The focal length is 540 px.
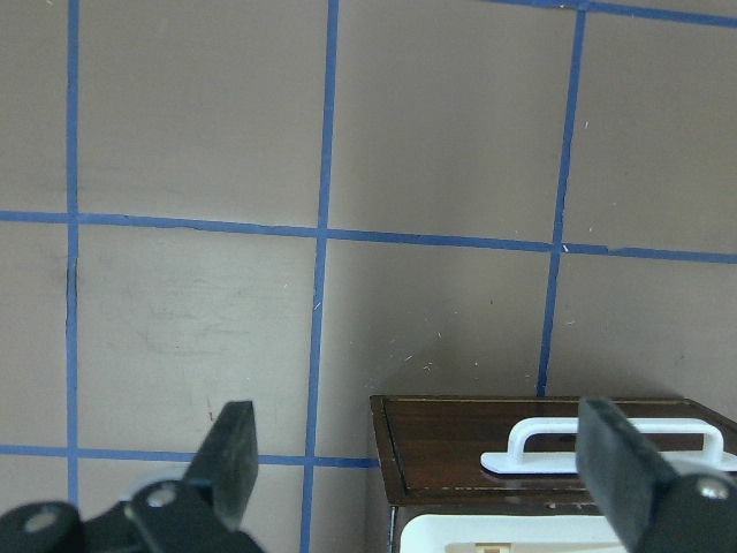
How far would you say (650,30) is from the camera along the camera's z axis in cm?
53.5

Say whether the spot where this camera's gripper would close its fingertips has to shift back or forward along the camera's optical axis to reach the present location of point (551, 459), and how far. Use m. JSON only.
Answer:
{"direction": "forward", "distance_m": 0.242}

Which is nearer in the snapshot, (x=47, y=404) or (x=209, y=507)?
(x=209, y=507)

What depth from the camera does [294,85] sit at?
519 mm

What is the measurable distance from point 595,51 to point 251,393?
1.596 ft

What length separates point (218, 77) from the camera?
0.514 metres

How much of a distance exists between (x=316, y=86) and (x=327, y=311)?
220 millimetres

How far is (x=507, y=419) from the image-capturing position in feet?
1.638

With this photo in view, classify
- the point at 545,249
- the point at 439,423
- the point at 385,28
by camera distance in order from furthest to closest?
the point at 545,249 → the point at 385,28 → the point at 439,423

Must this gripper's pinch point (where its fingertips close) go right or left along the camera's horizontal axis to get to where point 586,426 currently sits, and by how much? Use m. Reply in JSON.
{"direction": "right", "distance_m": 0.042}

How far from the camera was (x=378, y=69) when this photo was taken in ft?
1.714

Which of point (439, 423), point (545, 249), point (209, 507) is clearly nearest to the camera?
point (209, 507)

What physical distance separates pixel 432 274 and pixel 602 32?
0.960 ft

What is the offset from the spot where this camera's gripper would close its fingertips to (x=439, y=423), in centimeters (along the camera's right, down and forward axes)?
(4.4, 9.5, 32.7)

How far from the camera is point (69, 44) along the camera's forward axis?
1.646ft

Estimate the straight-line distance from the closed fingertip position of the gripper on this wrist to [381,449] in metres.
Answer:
0.287

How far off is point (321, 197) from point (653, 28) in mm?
371

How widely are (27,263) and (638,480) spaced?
1.874 ft

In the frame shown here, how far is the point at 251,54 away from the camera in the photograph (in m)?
0.513

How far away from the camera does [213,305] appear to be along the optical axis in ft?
1.760

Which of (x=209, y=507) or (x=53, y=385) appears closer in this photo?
(x=209, y=507)

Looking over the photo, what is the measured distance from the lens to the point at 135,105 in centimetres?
51.1

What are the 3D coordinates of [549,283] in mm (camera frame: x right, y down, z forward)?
(178, 9, 556)

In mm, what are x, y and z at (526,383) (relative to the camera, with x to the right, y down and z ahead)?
(157, 113, 565)

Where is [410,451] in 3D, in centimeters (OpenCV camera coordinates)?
(2.6, 13.9, 42.7)

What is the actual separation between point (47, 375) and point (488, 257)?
1.496 feet

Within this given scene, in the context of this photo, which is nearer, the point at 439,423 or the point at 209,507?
the point at 209,507
